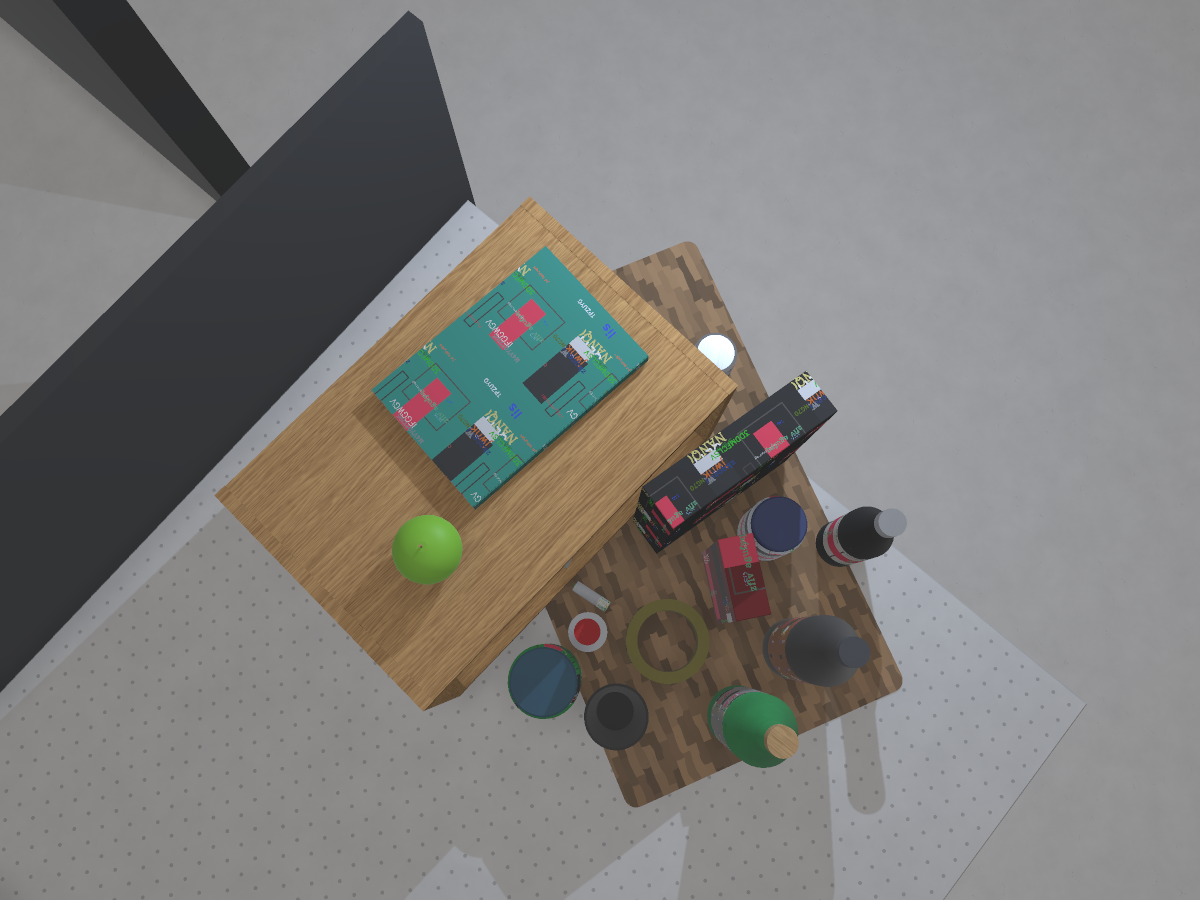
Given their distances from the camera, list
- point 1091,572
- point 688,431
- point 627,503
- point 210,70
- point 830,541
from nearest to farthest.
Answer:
1. point 688,431
2. point 830,541
3. point 627,503
4. point 1091,572
5. point 210,70

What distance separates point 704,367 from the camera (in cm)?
101.2

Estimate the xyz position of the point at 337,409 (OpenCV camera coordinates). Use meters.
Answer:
(-0.279, -0.043, 1.004)

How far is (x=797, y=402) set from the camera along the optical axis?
97.1cm

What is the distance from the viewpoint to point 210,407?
113.7 cm

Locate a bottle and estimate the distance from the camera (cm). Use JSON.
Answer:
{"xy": [753, 725], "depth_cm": 96.1}

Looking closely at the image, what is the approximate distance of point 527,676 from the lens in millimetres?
1078

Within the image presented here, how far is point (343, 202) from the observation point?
1066 mm

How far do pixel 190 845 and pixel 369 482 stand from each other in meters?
0.547

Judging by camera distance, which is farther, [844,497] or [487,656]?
[844,497]

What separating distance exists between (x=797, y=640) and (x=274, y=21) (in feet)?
6.230

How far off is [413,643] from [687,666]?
376 millimetres

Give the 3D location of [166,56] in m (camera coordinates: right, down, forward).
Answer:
(-0.710, -0.644, 1.548)

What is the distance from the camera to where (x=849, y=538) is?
3.547 ft

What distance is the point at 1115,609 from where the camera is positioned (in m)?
1.896

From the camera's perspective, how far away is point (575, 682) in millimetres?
1077

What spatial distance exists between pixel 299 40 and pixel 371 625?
1.684 meters
